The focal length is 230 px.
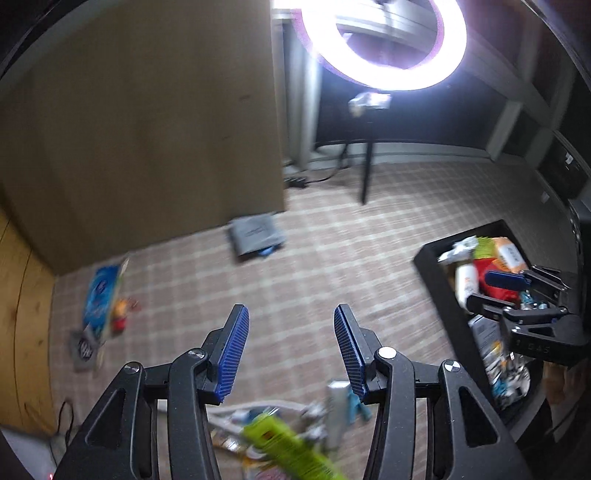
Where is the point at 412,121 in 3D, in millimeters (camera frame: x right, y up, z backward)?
(329, 353, -483)

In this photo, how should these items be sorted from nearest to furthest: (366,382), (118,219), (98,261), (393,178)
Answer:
(366,382), (118,219), (98,261), (393,178)

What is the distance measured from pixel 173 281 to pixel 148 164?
180mm

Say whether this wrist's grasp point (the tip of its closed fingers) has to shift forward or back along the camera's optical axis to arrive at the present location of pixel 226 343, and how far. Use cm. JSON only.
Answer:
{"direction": "back", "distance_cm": 4.5}

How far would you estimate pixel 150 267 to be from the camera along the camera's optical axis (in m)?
0.33

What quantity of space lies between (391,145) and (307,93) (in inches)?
12.39

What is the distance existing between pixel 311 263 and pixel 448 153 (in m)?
0.64

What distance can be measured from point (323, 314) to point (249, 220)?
0.19 meters

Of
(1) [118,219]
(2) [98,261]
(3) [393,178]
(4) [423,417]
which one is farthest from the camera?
(3) [393,178]

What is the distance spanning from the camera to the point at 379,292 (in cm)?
31.5

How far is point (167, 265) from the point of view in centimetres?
32.9

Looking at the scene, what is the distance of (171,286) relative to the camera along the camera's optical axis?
30.9 cm

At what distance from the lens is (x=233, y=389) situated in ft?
0.78

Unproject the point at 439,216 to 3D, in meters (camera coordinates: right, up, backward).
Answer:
(0.315, 0.073, -0.409)

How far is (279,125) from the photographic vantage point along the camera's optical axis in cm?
28.8

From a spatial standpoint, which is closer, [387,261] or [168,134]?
[168,134]

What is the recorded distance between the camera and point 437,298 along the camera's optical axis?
292mm

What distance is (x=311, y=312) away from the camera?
29.7 centimetres

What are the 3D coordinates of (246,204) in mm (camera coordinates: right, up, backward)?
(-75, 75, -362)

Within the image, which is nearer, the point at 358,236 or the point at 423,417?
the point at 423,417

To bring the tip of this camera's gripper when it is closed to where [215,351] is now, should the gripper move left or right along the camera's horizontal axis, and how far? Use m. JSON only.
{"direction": "left", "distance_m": 0.030}

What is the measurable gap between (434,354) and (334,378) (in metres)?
0.16

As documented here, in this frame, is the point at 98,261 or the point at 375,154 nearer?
the point at 98,261

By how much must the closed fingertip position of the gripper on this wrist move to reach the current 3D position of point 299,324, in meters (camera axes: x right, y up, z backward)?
(0.010, -0.062, -0.157)

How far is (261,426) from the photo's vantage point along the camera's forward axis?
192mm

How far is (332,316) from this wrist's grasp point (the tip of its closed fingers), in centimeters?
18.1

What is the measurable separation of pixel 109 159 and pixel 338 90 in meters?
0.39
